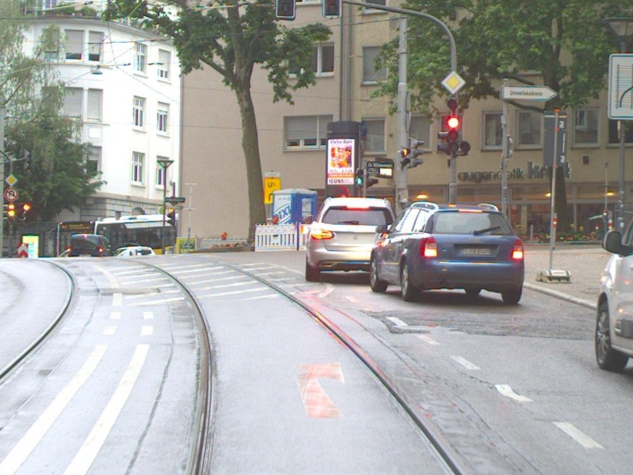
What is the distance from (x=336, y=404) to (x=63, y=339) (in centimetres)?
690

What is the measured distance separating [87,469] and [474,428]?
10.1ft

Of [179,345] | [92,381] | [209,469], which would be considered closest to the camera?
[209,469]

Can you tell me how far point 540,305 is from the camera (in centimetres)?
3078

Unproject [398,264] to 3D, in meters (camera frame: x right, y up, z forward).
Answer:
(1.29, -0.42, 34.30)

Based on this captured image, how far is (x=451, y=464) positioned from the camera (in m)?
12.3

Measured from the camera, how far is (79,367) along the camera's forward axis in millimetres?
18400

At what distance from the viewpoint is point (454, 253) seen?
101 ft

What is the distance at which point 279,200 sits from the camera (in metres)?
79.6

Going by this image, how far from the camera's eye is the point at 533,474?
12.0 meters

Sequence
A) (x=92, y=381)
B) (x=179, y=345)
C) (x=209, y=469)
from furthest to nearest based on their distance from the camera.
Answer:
1. (x=179, y=345)
2. (x=92, y=381)
3. (x=209, y=469)

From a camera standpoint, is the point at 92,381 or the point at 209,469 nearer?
the point at 209,469

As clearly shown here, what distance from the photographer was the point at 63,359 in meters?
19.2

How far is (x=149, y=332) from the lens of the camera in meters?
23.0

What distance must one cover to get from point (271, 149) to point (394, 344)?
5836 cm

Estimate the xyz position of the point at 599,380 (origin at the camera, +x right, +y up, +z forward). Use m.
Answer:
(2.39, -1.20, 18.33)

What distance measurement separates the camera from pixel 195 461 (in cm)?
1221

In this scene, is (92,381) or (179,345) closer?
(92,381)

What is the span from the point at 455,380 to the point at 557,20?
5171 centimetres

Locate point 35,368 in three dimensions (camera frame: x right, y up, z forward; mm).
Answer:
(-2378, -1097, 18401)

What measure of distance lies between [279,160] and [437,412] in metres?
64.8

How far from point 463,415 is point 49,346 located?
22.9 ft
